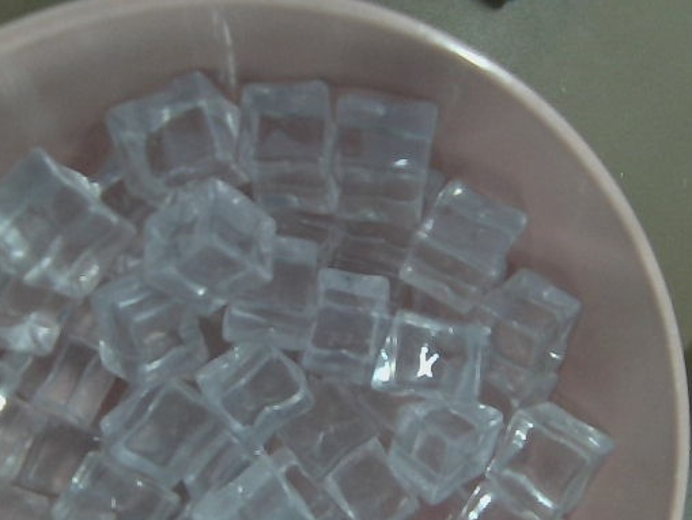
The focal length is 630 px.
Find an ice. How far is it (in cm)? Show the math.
Pixel: (49, 223)
Opposite edges: (13, 267), (93, 187)
Size in pixels = √((93 − 13)² + (267 − 187)²) = 113 px
True size ≈ 2.5 cm
Depth = focal length × true size ÷ size in pixels = 630 × 2.5 ÷ 113 = 13.9 cm
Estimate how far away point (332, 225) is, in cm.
15.7
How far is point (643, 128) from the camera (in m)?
0.26
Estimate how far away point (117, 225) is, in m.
0.14
